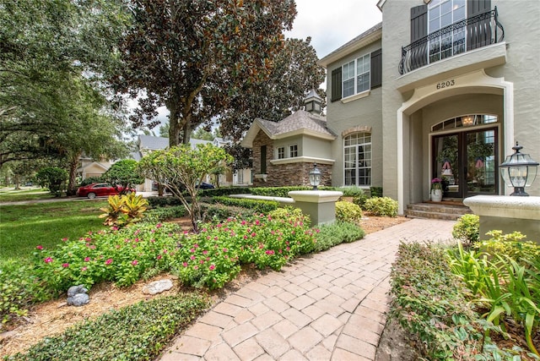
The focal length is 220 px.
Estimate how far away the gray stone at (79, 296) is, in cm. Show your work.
Endpoints: (66, 298), (89, 298)
Actual span ≈ 28.7 cm
Apparent span = 89 − 66 = 23 px
Depth = focal length × actual span ÷ apparent span = 220 × 28.7 ÷ 23 = 274.5 cm
